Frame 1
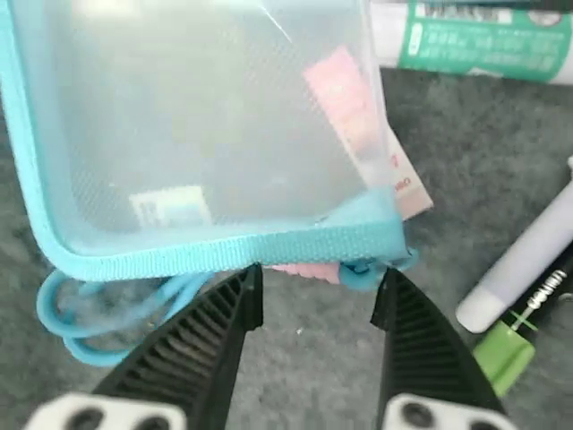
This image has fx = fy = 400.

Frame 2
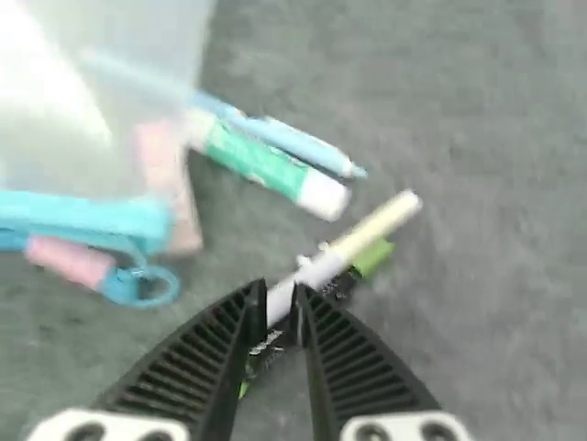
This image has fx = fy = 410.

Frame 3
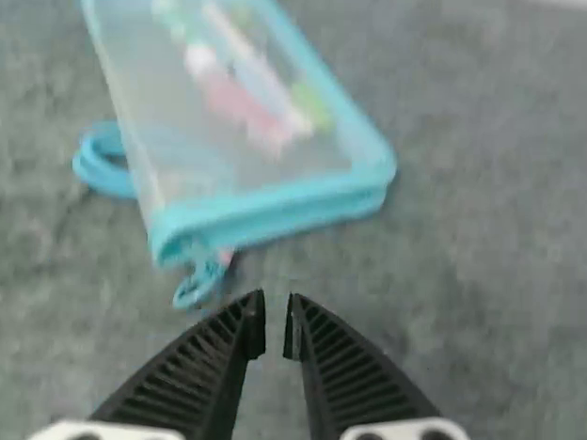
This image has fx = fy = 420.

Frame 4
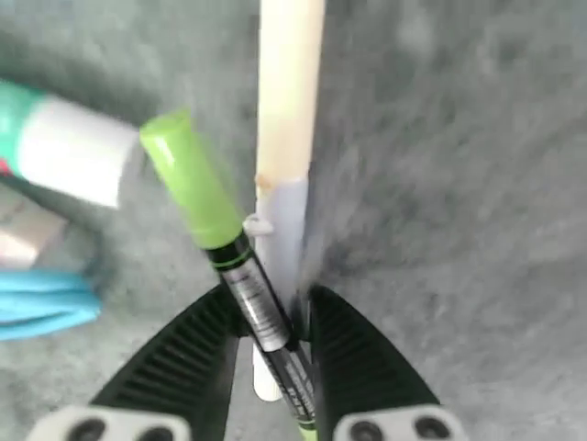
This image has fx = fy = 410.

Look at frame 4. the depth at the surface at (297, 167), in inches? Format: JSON {"estimate_in": 3.6}
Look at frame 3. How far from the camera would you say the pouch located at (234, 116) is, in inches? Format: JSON {"estimate_in": 9.3}
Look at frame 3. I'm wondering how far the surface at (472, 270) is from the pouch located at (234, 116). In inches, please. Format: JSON {"estimate_in": 5.8}
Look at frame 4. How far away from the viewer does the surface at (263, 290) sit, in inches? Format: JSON {"estimate_in": 3.9}
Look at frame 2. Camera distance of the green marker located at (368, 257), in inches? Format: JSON {"estimate_in": 8.0}
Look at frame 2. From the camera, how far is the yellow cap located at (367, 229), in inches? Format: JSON {"estimate_in": 8.2}
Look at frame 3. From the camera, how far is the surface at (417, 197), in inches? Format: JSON {"estimate_in": 8.6}
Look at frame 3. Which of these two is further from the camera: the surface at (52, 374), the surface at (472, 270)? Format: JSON {"estimate": "surface at (472, 270)"}
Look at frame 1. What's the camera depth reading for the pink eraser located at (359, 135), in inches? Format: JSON {"estimate_in": 5.6}
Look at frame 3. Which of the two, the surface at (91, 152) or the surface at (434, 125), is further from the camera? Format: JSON {"estimate": "surface at (434, 125)"}
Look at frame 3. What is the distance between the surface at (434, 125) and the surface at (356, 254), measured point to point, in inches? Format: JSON {"estimate_in": 4.0}
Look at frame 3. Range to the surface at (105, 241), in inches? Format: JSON {"estimate_in": 7.4}
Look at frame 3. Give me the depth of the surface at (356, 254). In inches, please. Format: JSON {"estimate_in": 7.9}
